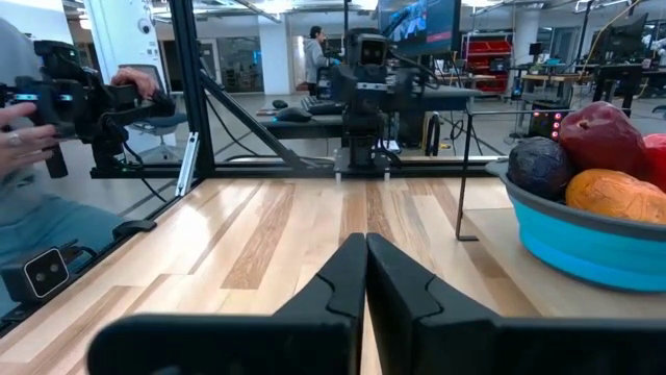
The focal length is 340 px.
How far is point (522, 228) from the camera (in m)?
0.352
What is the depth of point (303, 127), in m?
1.102
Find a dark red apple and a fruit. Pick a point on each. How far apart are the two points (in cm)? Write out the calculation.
Dark red apple: at (602, 142), depth: about 30.2 cm
Fruit: at (607, 193), depth: about 27.6 cm
Difference across the image: about 4.9 cm
Depth difference = 30.2 - 27.6 = 2.6 cm
Straight-line distance = sqrt(difference across the image^2 + depth difference^2) = sqrt(4.9^2 + 2.6^2) = 5.5 cm
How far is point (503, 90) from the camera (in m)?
4.430
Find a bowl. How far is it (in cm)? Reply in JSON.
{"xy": [605, 249], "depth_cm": 27.6}
